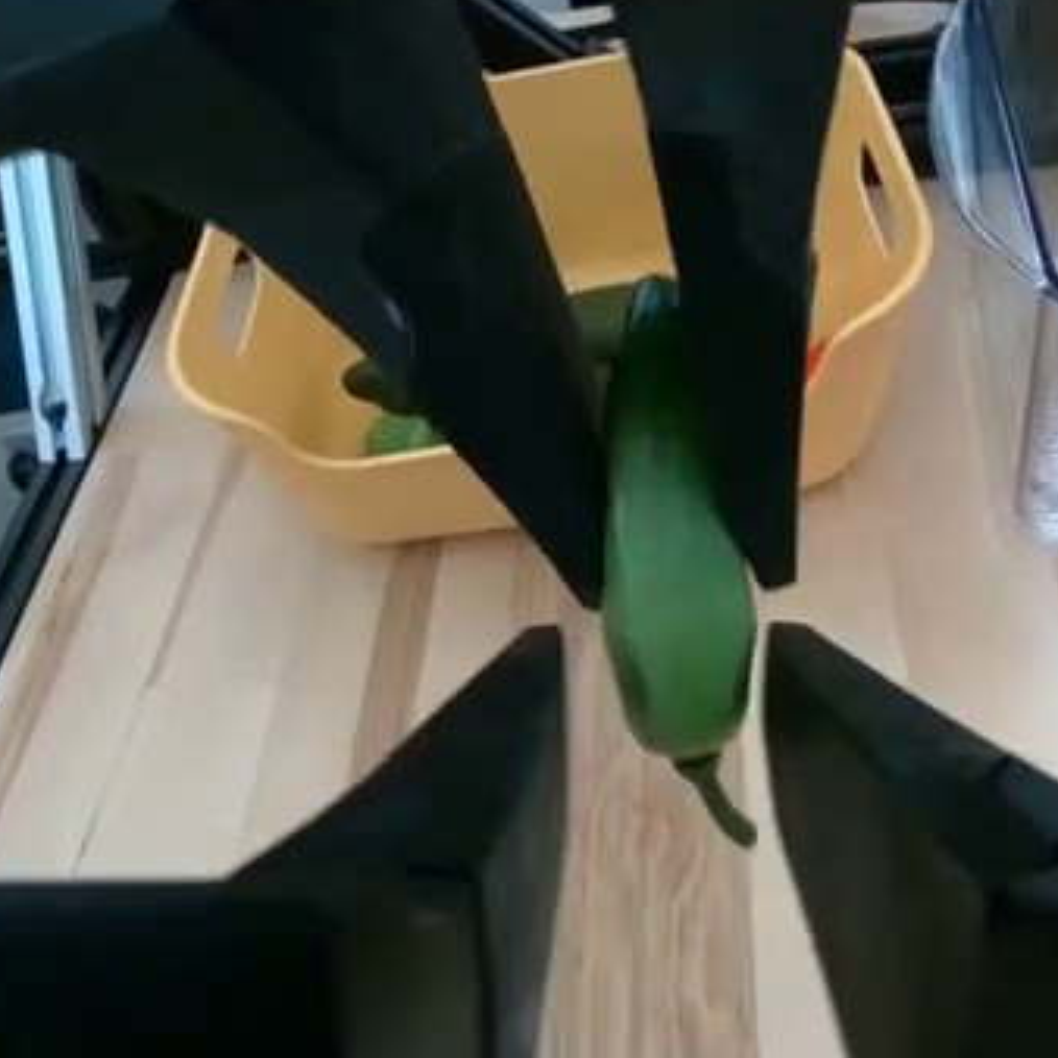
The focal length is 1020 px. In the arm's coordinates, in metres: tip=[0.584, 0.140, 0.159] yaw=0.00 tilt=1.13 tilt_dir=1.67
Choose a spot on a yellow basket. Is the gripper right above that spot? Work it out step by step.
Yellow basket: pixel (408, 496)
Where the gripper would land: (667, 673)
Error right in the image ≈ -0.080 m
Error up in the image ≈ 0.141 m
Image right, in the arm's axes = (cos(yaw), sin(yaw)) = (cos(0.00), sin(0.00)) = (1.000, 0.000)
Image up, in the arm's axes = (-sin(yaw), cos(yaw)) = (0.000, 1.000)
Move = error right · image right + error up · image up = -0.080 · (1.000, 0.000) + 0.141 · (0.000, 1.000) = (-0.080, 0.141) m
Target = tip + move = (0.584, 0.140) + (-0.080, 0.141) = (0.504, 0.281) m
Distance to move = √((-0.080)² + 0.141²) = 0.162 m
Lined up (within 0.02 m)? 0.162 ≥ 0.02, so no
